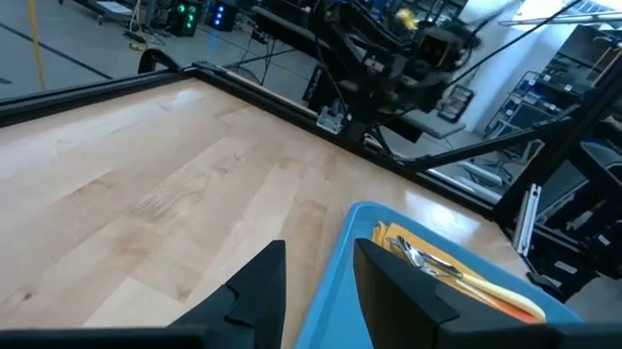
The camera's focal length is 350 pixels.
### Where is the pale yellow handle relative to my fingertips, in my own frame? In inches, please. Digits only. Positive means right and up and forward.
[9.7, -8.2, 10.7]

